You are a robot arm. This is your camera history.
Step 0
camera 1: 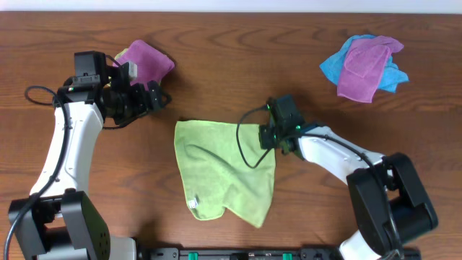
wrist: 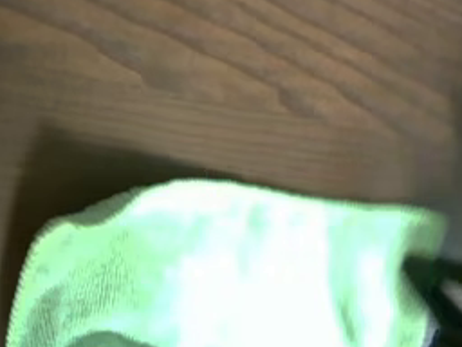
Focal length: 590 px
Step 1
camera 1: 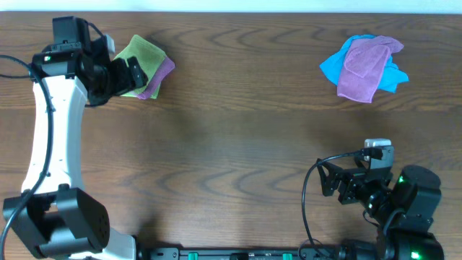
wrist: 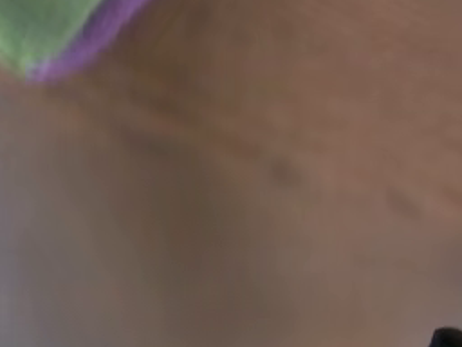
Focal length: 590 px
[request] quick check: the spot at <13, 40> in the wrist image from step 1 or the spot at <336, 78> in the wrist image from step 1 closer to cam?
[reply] spot at <13, 40> in the wrist image from step 1
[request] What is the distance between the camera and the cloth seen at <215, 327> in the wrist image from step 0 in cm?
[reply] 29.7
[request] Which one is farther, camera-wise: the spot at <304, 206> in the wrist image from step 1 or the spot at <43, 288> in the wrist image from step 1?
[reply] spot at <304, 206> in the wrist image from step 1
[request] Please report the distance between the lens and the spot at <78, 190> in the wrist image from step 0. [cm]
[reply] 23.6
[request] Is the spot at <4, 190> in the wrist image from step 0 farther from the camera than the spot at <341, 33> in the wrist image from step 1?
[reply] no
